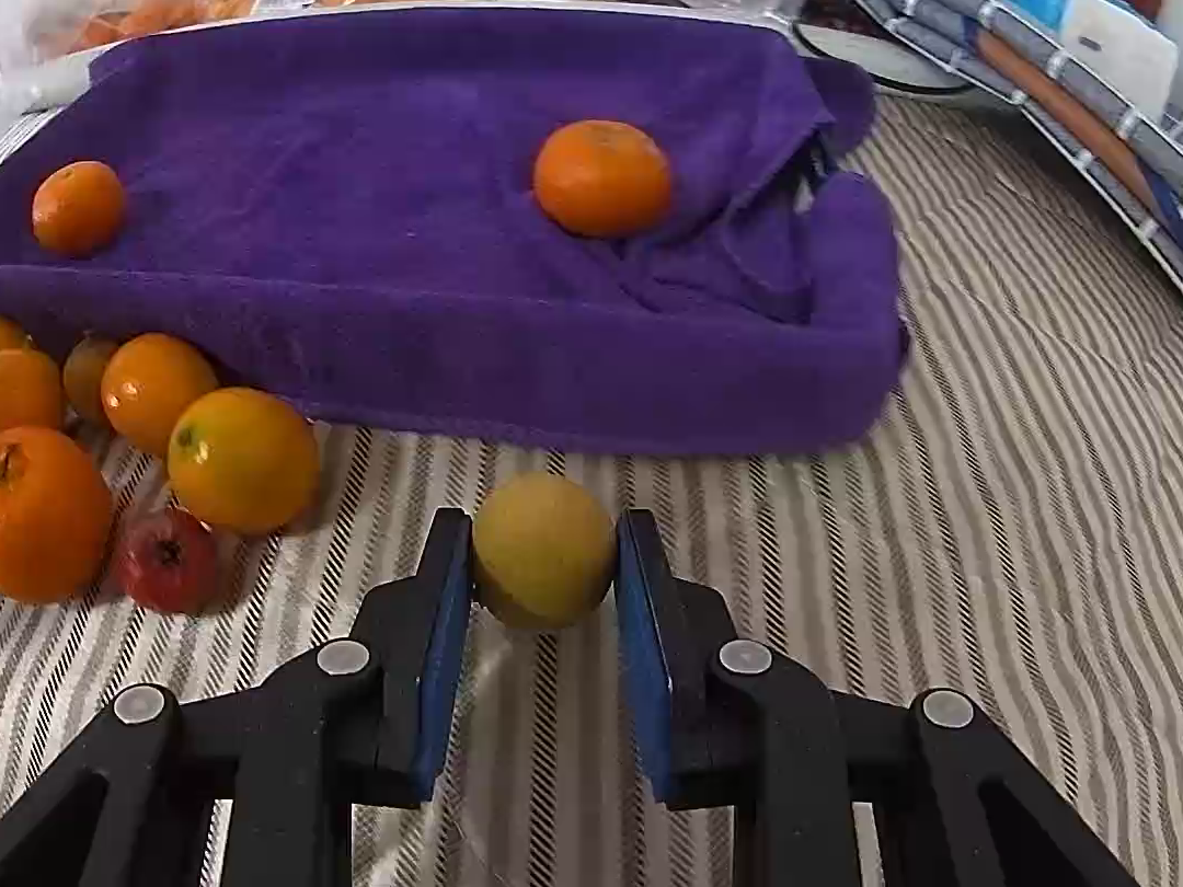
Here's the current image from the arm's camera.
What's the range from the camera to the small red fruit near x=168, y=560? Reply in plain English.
The camera sees the small red fruit near x=168, y=560 at a depth of 12.1 centimeters.

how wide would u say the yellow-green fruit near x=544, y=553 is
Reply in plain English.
Measured across, the yellow-green fruit near x=544, y=553 comes to 2.3 centimeters.

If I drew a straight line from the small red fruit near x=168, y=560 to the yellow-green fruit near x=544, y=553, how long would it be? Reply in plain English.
The Euclidean distance from the small red fruit near x=168, y=560 to the yellow-green fruit near x=544, y=553 measures 8.2 centimeters.

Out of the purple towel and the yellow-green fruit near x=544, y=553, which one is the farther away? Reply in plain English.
Between the purple towel and the yellow-green fruit near x=544, y=553, the greater distance from the camera belongs to the purple towel.

